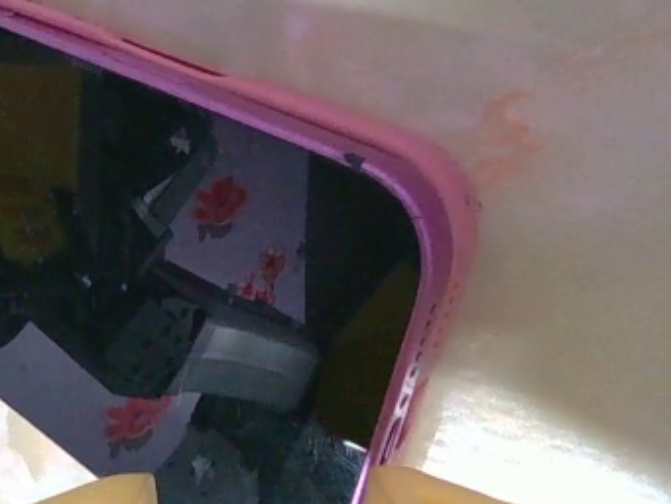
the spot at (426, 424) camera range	12 centimetres
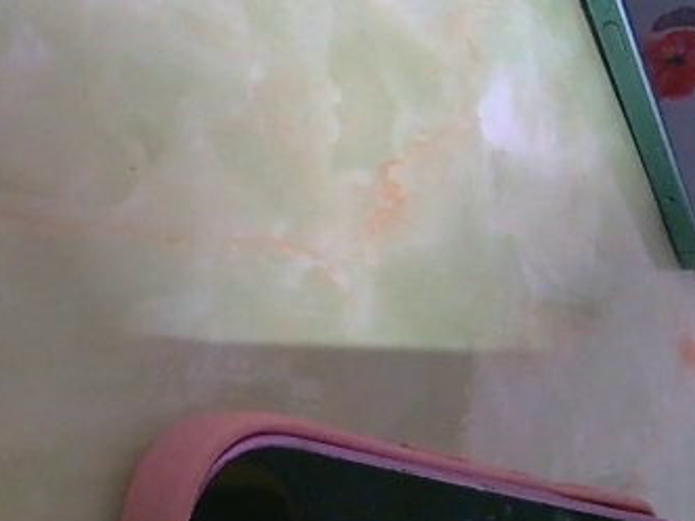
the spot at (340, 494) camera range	11 centimetres
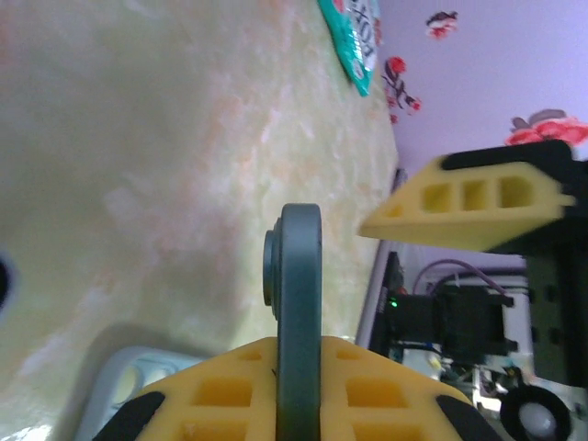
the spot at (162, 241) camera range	16 centimetres
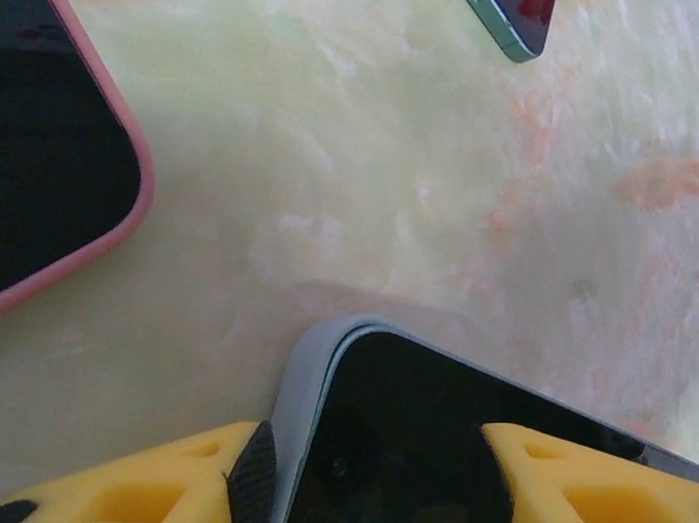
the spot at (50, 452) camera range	8 centimetres
